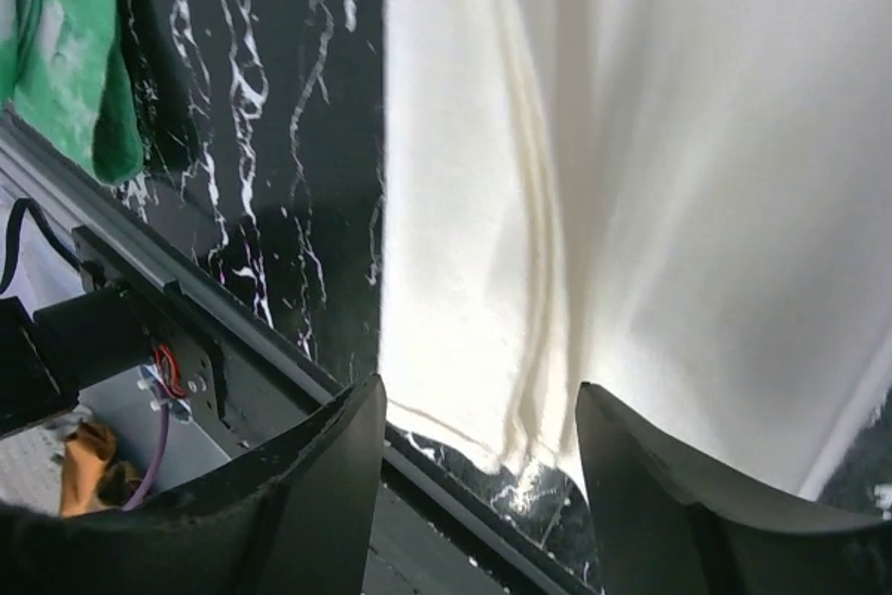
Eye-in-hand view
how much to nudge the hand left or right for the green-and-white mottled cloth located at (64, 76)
left: 8.8 in
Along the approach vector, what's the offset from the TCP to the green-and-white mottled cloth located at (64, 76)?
8.7 in
